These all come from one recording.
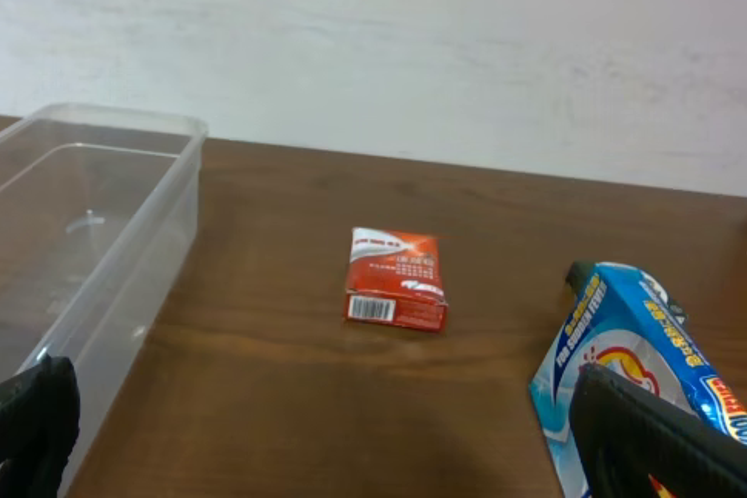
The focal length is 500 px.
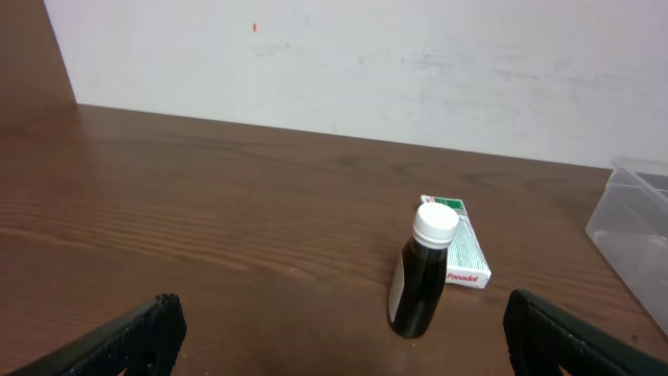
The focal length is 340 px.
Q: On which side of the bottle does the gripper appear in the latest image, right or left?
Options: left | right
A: left
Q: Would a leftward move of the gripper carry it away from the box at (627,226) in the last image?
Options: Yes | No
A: Yes
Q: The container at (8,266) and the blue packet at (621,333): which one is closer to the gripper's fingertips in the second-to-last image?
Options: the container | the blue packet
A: the blue packet
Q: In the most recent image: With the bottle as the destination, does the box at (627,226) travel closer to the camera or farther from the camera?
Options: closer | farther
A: closer
